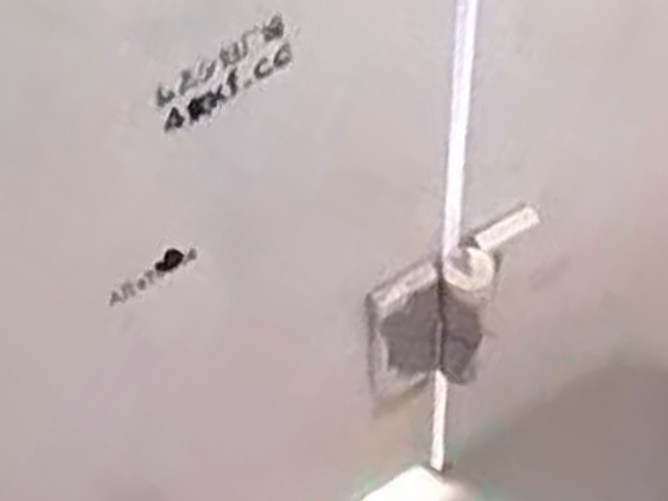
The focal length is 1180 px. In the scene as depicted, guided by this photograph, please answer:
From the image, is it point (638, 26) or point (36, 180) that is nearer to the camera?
point (36, 180)

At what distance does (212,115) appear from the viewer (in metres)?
0.316

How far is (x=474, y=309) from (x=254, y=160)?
0.468ft

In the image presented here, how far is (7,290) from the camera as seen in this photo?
317mm

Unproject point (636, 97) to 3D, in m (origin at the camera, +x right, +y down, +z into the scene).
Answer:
(0.113, -0.057, 0.443)

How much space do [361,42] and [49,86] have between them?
98mm

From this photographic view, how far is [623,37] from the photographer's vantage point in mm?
415

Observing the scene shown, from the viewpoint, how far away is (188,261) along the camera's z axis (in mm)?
358

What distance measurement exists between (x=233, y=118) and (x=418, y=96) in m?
0.073

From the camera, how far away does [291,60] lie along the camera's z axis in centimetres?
32.1

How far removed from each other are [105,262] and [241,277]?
2.27 inches

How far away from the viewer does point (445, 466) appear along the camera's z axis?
2.092ft

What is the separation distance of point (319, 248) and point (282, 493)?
17.4 centimetres

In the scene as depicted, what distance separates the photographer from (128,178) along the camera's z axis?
1.028 feet

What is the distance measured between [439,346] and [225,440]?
0.092 metres

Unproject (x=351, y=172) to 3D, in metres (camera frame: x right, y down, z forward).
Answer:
(0.006, -0.025, 0.381)

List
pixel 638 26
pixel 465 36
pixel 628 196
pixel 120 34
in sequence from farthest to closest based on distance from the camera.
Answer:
pixel 628 196 > pixel 638 26 > pixel 465 36 > pixel 120 34

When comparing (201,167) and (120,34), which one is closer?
(120,34)

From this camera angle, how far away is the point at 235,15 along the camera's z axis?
295 millimetres

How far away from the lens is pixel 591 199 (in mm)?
485

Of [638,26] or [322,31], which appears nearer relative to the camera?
[322,31]

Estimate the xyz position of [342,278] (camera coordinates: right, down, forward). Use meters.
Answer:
(0.003, 0.010, 0.422)

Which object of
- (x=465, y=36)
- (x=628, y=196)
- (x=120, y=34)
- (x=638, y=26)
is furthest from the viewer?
(x=628, y=196)
